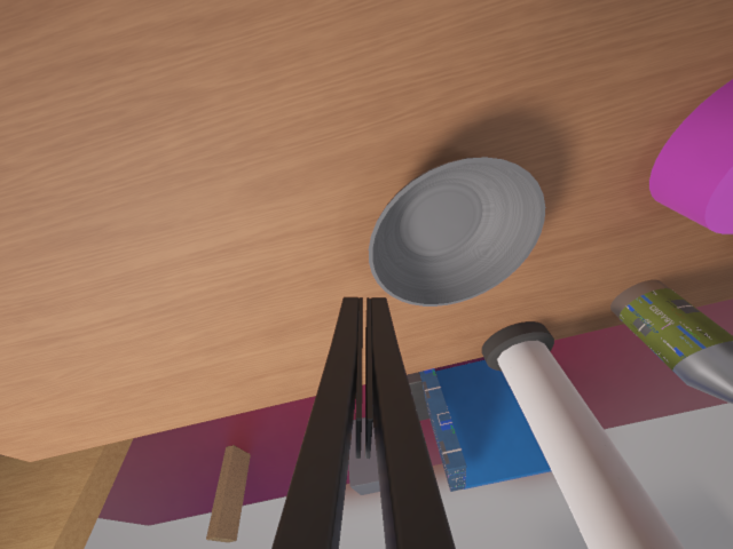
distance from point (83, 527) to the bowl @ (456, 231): 56 inches
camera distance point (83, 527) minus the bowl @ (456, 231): 25 inches
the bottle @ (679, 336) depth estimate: 11 inches
